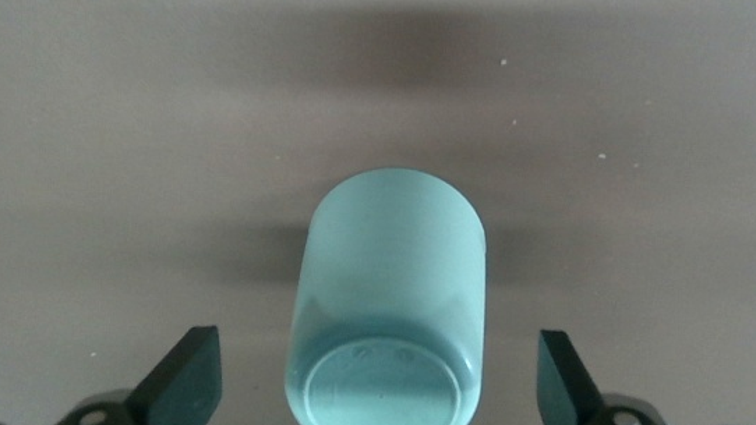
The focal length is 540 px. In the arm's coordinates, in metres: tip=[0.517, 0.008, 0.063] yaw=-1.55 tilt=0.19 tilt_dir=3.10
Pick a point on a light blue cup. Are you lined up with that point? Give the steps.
Light blue cup: at (384, 364)
Going straight down, the gripper lands at: (385, 343)
Error right in the picture ≈ 0.002 m
Error up in the picture ≈ 0.009 m (measured in the arm's xy plane; from this camera angle, the point appears below the landing spot)
Picture right, in the arm's axes = (cos(yaw), sin(yaw)) = (cos(-1.55), sin(-1.55)) = (0.021, -1.000)
Picture up, in the arm's axes = (-sin(yaw), cos(yaw)) = (1.000, 0.021)
Move = error right * picture right + error up * picture up = 0.002 * (0.021, -1.000) + 0.009 * (1.000, 0.021) = (0.009, -0.002) m
Goal = tip + move = (0.517, 0.008) + (0.009, -0.002) = (0.526, 0.006) m
Distance to move = sqrt(0.009^2 + (-0.002)^2) = 0.009 m
Lined up (within 0.02 m)? 0.009 < 0.02, so yes
